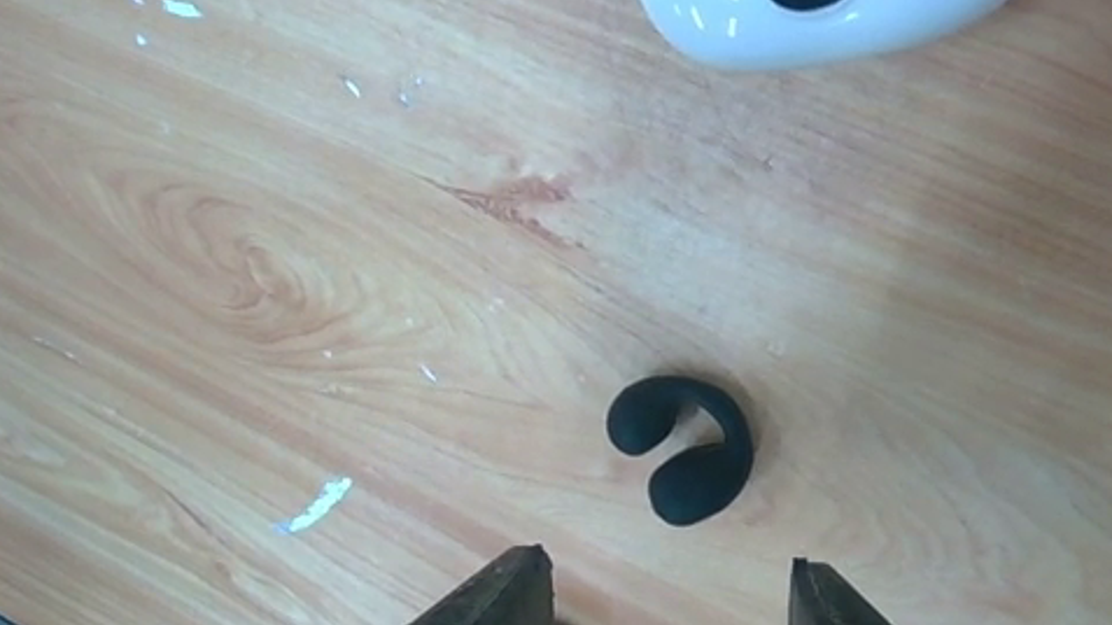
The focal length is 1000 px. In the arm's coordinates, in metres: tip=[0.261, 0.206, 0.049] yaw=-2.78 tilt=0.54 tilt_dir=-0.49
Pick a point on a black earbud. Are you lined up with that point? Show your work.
Black earbud: pixel (698, 479)
Going straight down, the gripper lands at: (733, 487)
Error right in the picture ≈ -0.006 m
Error up in the picture ≈ 0.001 m
Picture right, in the arm's axes = (cos(yaw), sin(yaw)) = (cos(-2.78), sin(-2.78)) = (-0.935, -0.354)
Picture up, in the arm's axes = (-sin(yaw), cos(yaw)) = (0.354, -0.935)
Move = error right · picture right + error up · picture up = -0.006 · (-0.935, -0.354) + 0.001 · (0.354, -0.935) = (0.006, 0.001) m
New position = tip + move = (0.261, 0.206) + (0.006, 0.001) = (0.267, 0.207) m
Distance to move = √(0.006² + 0.001²) = 0.006 m
Lined up (within 0.02 m)? 0.006 < 0.02, so yes
